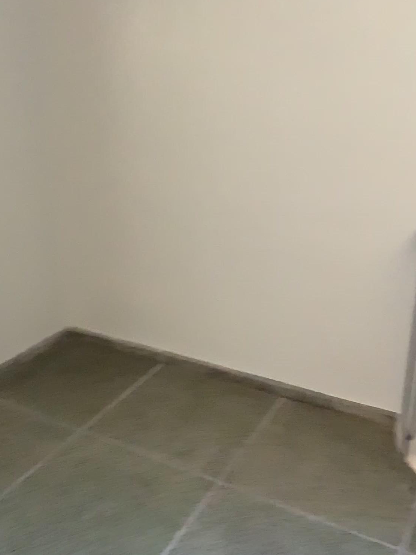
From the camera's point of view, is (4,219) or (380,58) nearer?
(380,58)

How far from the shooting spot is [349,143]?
2.34 m

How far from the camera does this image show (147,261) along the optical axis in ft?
9.75

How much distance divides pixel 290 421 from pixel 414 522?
27.4 inches

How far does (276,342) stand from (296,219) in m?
0.60

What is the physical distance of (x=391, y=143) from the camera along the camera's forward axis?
2262 millimetres

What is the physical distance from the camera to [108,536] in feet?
6.61

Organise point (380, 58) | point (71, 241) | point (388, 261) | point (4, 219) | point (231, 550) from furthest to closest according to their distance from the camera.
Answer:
point (71, 241), point (4, 219), point (388, 261), point (380, 58), point (231, 550)

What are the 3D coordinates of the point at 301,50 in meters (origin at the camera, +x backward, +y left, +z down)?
(-2.31, -0.36, -0.87)

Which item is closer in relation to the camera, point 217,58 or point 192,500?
point 192,500

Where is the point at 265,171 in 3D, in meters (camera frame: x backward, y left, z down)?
(-2.54, -0.24, -0.45)

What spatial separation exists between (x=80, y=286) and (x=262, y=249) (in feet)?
3.68

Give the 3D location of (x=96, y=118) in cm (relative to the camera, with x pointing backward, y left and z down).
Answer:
(-284, 53, -76)

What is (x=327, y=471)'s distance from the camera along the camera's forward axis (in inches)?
92.1

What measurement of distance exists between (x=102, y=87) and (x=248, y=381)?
1.56 meters

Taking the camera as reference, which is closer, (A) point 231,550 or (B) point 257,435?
(A) point 231,550

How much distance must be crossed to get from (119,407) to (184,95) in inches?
56.4

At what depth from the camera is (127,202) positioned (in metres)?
2.91

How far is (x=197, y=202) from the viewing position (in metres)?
2.73

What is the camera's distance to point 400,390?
258 cm

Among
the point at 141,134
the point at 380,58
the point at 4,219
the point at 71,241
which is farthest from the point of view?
the point at 71,241

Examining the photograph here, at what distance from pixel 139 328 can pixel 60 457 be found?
90 centimetres

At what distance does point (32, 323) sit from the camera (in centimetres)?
323
